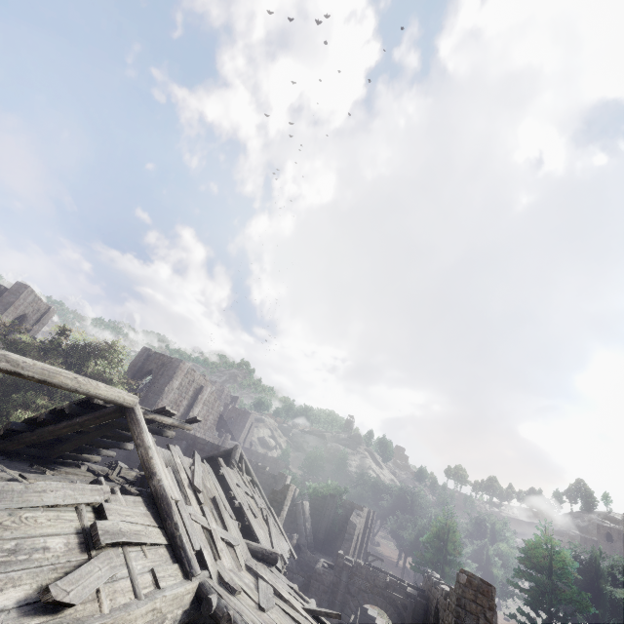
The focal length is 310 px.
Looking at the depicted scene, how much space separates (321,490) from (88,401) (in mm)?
37800

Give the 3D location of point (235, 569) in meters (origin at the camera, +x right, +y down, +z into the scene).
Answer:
(-2.23, 7.50, 9.07)

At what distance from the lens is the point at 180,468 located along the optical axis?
1025 cm

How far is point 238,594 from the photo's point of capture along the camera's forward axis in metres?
7.90

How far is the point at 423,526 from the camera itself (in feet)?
154

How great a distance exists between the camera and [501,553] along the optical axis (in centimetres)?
4491

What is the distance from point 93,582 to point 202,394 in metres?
32.0

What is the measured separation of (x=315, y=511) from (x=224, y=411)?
30.2 meters

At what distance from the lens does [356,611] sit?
80.9ft

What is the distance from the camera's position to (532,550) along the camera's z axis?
2997 centimetres

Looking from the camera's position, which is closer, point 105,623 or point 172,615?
point 105,623

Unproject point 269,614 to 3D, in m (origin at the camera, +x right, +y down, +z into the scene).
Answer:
(-1.08, 7.71, 7.95)

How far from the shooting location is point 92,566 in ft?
17.4

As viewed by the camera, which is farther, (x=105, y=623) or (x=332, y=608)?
(x=332, y=608)

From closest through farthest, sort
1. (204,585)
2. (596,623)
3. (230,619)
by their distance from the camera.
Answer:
1. (230,619)
2. (204,585)
3. (596,623)

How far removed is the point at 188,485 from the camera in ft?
32.7

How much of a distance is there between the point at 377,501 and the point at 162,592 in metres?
75.6

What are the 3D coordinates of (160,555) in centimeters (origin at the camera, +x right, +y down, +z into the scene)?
(-349, 561, 719)

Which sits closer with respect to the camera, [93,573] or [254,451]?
[93,573]

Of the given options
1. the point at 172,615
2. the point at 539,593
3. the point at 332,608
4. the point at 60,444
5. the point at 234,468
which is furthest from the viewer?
the point at 539,593

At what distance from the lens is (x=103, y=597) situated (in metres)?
5.26

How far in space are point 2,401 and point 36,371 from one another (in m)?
14.7

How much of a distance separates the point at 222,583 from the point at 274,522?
7.88 metres
